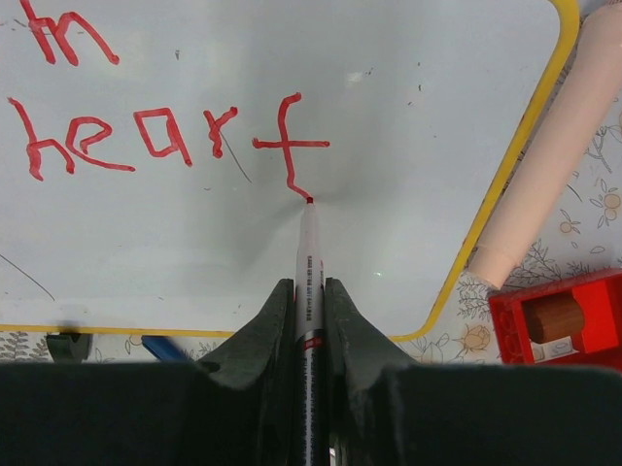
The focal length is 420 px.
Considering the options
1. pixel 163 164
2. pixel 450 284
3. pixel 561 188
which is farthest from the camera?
pixel 561 188

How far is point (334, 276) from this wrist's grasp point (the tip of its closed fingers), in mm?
81

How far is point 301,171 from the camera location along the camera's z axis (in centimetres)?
18.1

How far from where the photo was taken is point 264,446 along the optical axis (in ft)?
0.212

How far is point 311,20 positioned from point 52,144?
0.113 meters

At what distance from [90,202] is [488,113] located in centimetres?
17.4

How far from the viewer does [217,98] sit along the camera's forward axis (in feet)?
0.516

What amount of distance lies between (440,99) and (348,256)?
0.299ft

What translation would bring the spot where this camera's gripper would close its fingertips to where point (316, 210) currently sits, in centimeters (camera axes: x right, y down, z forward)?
(0.3, -3.1, 4.5)

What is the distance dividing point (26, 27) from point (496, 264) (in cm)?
27.5

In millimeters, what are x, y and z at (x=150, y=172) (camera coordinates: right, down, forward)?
(-69, -26, 180)

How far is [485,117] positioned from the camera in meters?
0.165

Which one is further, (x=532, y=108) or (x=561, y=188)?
(x=561, y=188)

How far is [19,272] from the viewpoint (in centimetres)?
22.4

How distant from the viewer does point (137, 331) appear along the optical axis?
0.865ft

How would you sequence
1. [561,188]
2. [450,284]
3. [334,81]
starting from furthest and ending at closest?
[561,188]
[450,284]
[334,81]

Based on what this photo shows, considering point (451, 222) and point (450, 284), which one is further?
point (450, 284)

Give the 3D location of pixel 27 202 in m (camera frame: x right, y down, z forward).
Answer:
(-0.128, -0.014, 0.189)

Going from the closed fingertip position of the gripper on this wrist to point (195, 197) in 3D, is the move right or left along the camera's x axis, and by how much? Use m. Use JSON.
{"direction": "left", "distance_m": 0.051}

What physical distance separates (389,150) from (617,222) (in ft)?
0.808

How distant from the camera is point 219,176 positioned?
182 mm

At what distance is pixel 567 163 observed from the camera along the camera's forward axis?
28.2cm

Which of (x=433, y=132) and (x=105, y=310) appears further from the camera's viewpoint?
(x=105, y=310)

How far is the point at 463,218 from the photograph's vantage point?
0.201 m

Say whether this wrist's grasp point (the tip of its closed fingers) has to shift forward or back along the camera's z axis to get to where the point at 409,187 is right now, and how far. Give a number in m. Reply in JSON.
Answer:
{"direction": "forward", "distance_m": 0.039}

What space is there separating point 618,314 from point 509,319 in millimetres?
83

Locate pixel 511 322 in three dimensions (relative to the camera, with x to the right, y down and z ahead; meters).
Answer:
(0.133, 0.060, 0.278)
